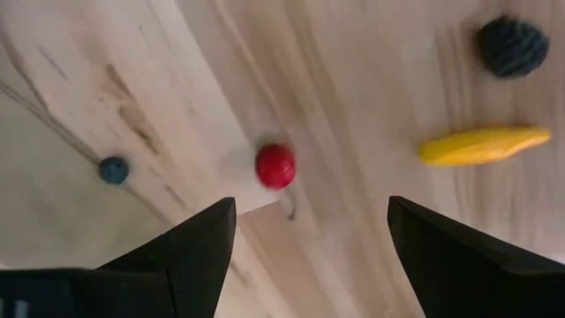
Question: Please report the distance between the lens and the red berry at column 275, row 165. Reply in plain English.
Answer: The depth of the red berry at column 275, row 165 is 5.8 inches.

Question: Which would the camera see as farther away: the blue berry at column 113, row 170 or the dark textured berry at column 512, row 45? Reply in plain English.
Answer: Given the blue berry at column 113, row 170 and the dark textured berry at column 512, row 45, the farther one from the lens is the blue berry.

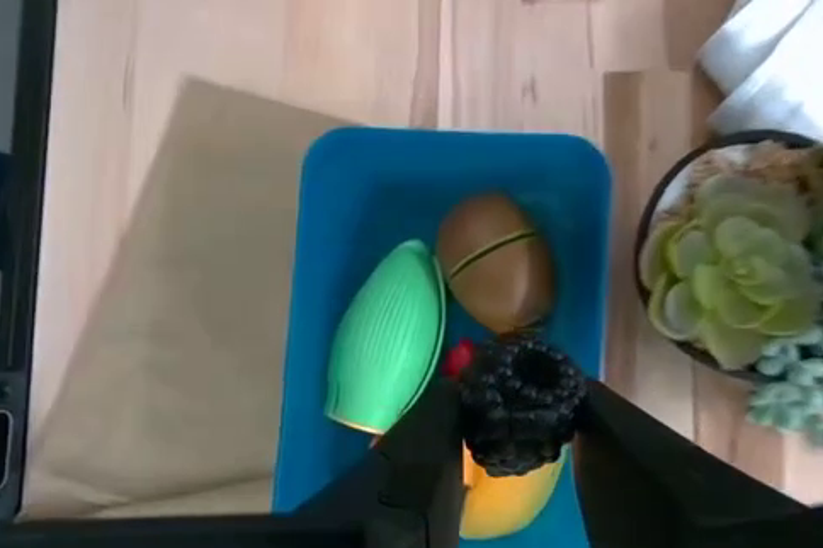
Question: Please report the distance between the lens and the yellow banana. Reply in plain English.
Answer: The depth of the yellow banana is 9.4 inches.

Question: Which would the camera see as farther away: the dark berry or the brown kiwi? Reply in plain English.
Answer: Given the dark berry and the brown kiwi, the farther one from the lens is the brown kiwi.

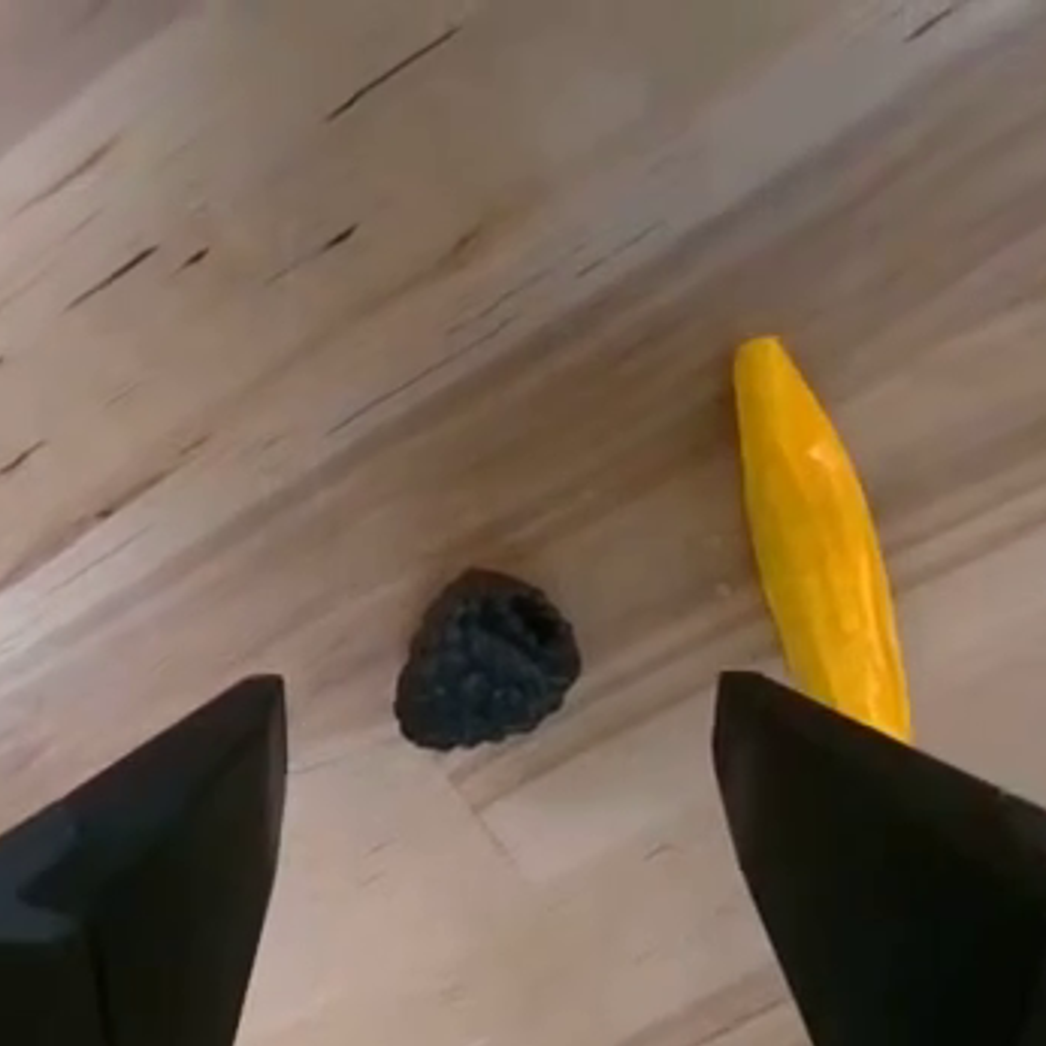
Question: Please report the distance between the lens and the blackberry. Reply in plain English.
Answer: The depth of the blackberry is 5.1 inches.

